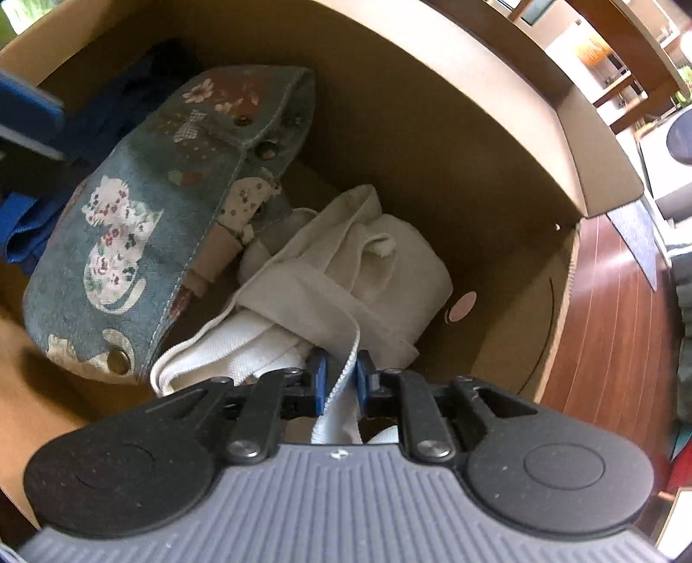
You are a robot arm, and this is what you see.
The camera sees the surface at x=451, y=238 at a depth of 0.213 metres.
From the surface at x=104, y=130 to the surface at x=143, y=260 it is 0.111 metres.
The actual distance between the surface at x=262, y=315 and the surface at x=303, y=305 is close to 0.019 metres.
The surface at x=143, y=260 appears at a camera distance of 0.134 metres.
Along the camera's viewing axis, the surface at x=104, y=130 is 0.155 metres out.
